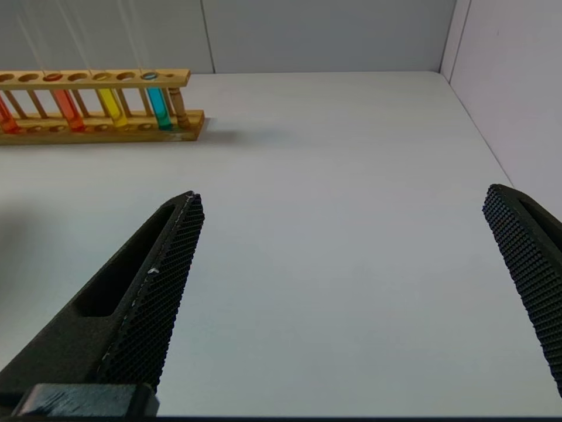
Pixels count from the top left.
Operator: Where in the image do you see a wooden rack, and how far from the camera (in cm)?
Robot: (71, 126), 54.7 cm
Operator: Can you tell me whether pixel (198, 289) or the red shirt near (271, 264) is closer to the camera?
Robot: I can't spot any red shirt.
